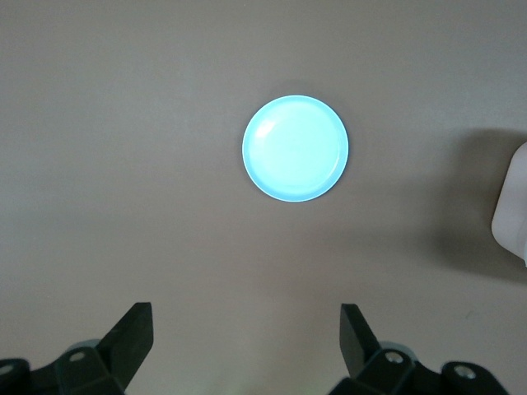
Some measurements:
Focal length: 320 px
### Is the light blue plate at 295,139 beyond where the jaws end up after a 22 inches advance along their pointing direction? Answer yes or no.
No

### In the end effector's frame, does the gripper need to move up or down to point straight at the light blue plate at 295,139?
Up

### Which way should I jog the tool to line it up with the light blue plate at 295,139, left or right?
right

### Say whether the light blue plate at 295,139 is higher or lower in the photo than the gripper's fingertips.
Higher

